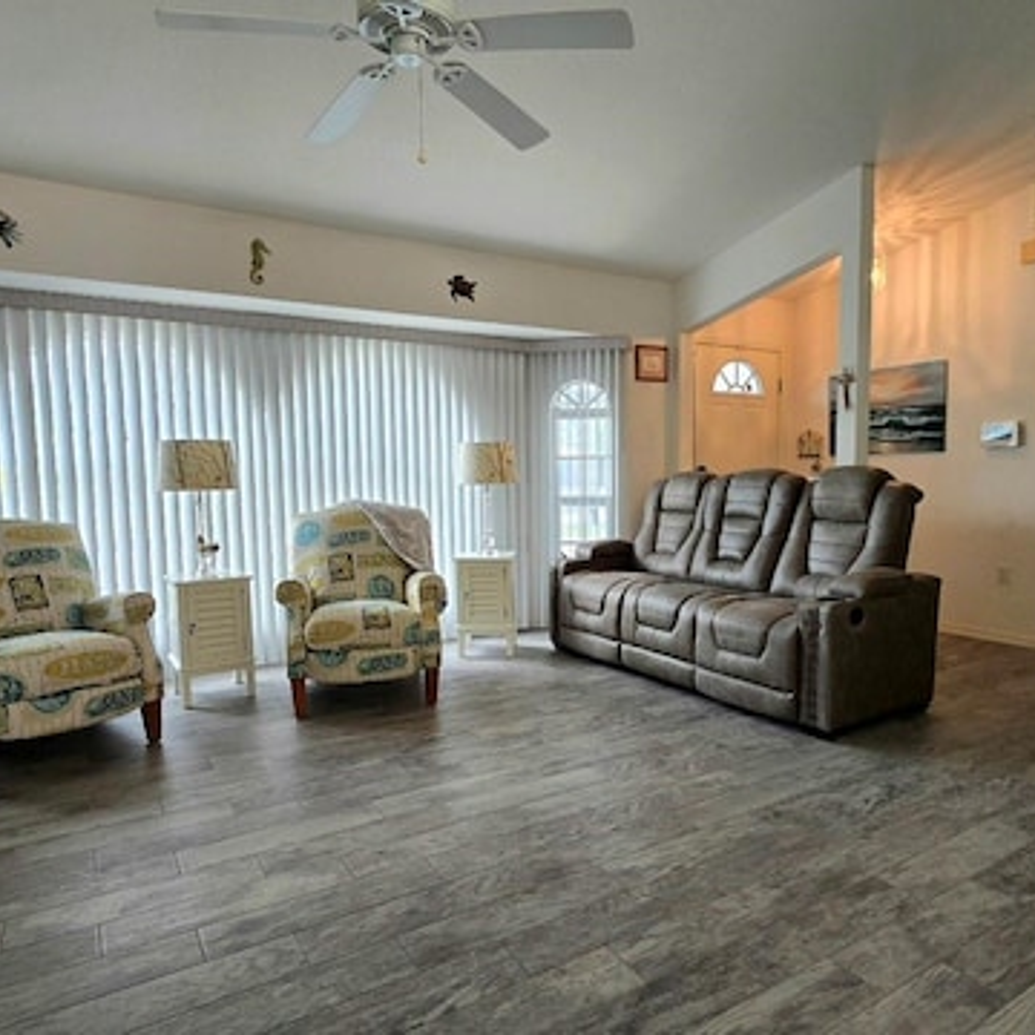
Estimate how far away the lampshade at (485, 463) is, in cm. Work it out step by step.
Edge pixels: (460, 463), (515, 463)
True size ≈ 35.7 cm
Size in the image = 515 - 460 = 55 px
Focal length ≈ 760 px
Depth = focal length · true size / size in the image = 760 · 35.7 / 55 = 493.3 cm
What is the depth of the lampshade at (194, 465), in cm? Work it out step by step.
Edge pixels: (160, 465), (236, 465)
True size ≈ 39.3 cm
Size in the image = 236 - 160 = 76 px
Depth = focal length · true size / size in the image = 760 · 39.3 / 76 = 393.0 cm
